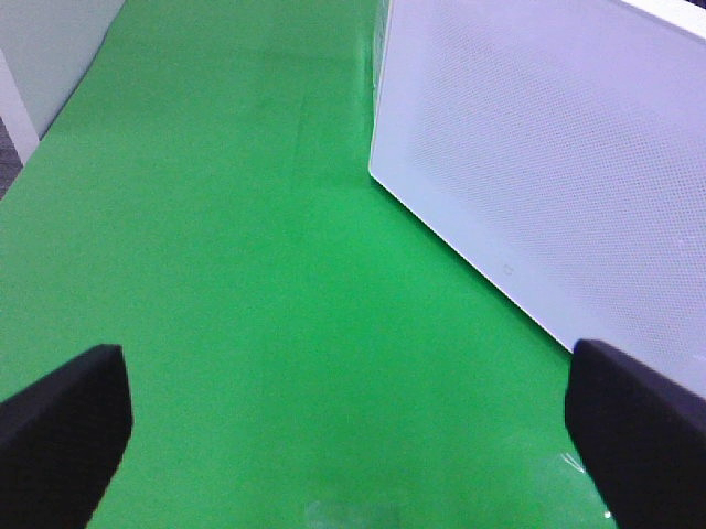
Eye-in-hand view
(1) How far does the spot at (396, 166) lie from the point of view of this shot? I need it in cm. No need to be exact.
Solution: Approximately 51 cm
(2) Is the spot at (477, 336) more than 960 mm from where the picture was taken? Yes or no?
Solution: No
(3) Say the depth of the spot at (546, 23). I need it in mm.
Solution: Approximately 330 mm
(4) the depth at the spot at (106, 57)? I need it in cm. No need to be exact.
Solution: Approximately 68 cm
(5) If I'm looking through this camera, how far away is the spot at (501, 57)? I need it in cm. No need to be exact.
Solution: Approximately 37 cm
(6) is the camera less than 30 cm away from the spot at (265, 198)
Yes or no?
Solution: No
